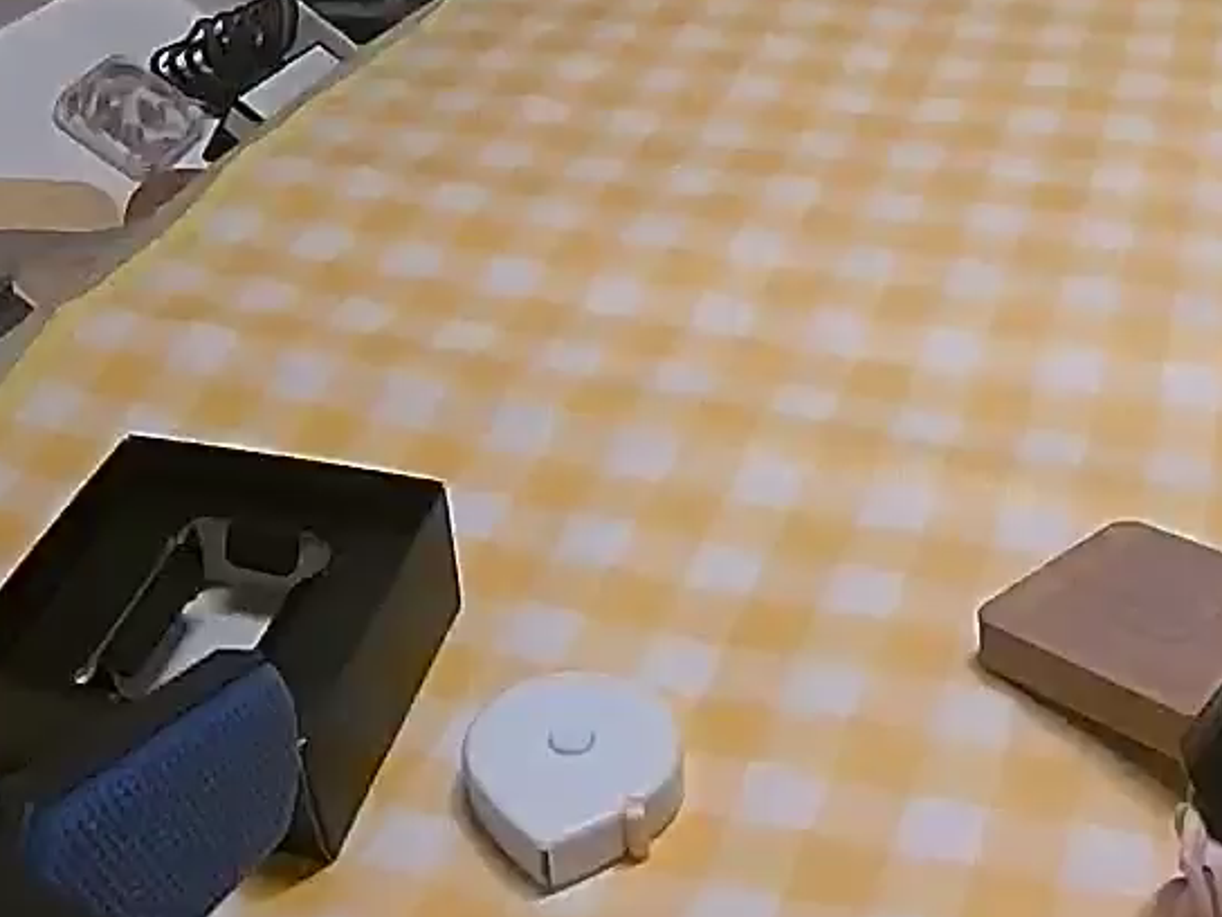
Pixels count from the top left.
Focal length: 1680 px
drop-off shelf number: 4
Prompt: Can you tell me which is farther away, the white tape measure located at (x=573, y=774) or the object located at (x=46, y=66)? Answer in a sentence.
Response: Seen from the camera, of the white tape measure located at (x=573, y=774) and the object located at (x=46, y=66) the further one is the object located at (x=46, y=66).

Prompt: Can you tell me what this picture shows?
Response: A few small items, including a dark open box, a textured blue object, a rounded white gadget with a button and a flat brown case, sit on a checkered cloth, with some clutter beyond its edge.

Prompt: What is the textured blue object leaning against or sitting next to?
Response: It is right next to the open black box.

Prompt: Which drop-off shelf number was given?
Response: The drop-off shelf number is 4.

